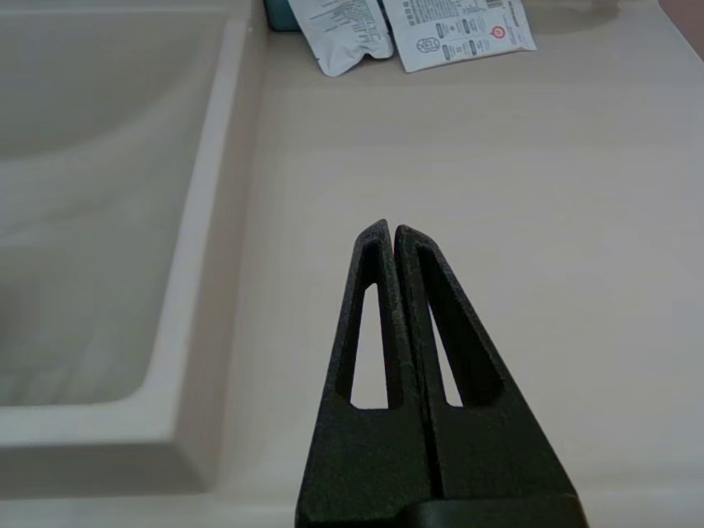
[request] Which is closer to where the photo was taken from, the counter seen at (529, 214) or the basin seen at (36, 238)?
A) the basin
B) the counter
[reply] B) the counter
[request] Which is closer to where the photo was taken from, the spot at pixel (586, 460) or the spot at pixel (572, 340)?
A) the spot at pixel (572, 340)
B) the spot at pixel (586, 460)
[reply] B) the spot at pixel (586, 460)
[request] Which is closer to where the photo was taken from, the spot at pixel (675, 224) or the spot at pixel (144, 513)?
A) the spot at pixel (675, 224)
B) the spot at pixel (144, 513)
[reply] B) the spot at pixel (144, 513)
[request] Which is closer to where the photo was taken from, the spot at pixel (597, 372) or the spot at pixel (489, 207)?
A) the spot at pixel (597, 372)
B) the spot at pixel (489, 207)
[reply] A) the spot at pixel (597, 372)
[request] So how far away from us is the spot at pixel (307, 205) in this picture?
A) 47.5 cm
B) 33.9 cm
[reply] B) 33.9 cm
